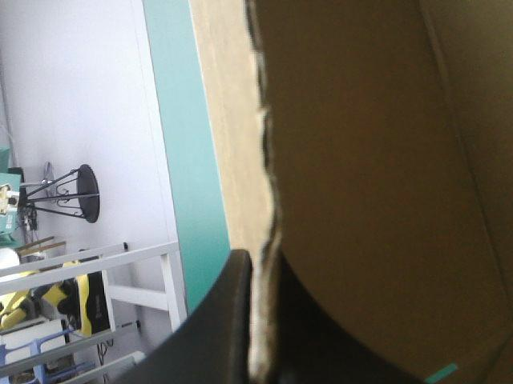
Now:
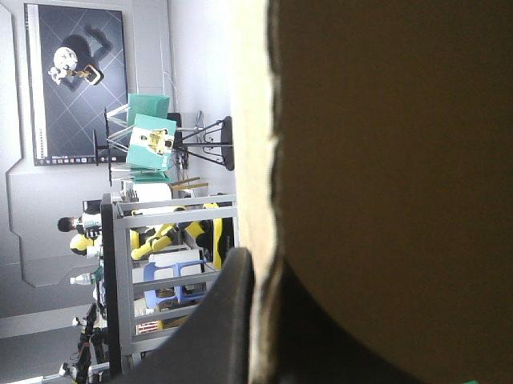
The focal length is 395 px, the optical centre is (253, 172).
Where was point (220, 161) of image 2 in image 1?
[79, 213]
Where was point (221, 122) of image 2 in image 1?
[76, 172]
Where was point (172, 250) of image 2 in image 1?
[26, 326]
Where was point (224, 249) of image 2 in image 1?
[94, 311]
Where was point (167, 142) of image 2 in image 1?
[10, 200]
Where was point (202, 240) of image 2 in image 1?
[65, 306]
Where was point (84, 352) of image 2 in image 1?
out of view
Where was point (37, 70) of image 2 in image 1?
out of view
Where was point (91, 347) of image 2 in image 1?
out of view
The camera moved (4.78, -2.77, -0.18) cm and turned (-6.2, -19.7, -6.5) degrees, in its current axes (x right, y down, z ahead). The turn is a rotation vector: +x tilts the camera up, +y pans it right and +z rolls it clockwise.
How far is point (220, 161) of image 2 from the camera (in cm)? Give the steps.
Same point in image 1: (79, 213)
Lens distortion: small
With the camera's turn undone = (79, 213) rotated by (6.2, 19.7, 6.5) degrees = (224, 157)
Disparity in x = 224 − 220 = 4 px, too small to triangulate
Depth by eye ≈ 374.8 cm
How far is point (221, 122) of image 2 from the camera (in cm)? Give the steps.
Same point in image 1: (76, 172)
Lens distortion: small
With the camera's turn undone = (76, 172) rotated by (6.2, 19.7, 6.5) degrees = (225, 119)
Disparity in x = 225 − 221 = 4 px, too small to triangulate
Depth by eye ≈ 353.9 cm
